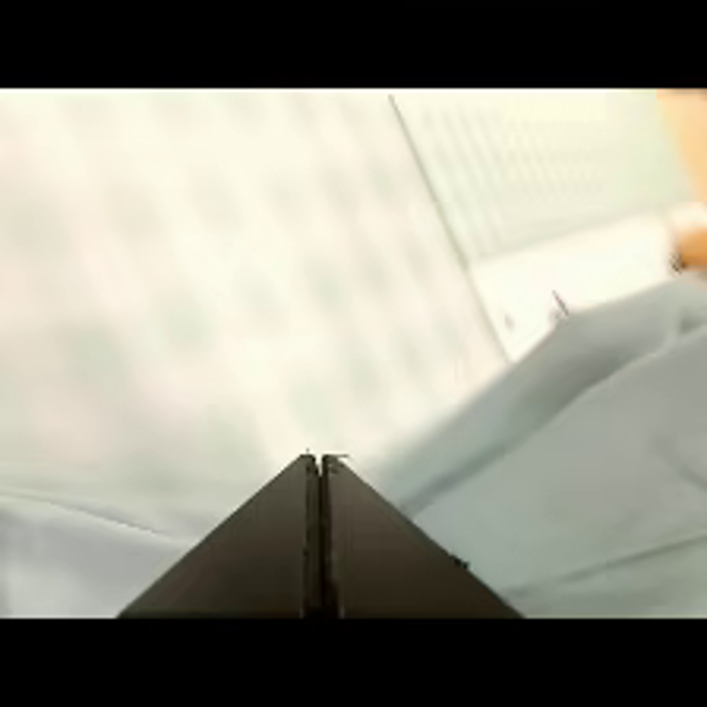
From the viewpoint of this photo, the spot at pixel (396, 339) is 68 cm away.
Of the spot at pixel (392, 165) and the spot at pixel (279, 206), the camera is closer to the spot at pixel (279, 206).
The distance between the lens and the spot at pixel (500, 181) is 95 cm.
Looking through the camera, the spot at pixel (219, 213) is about 57 cm away.
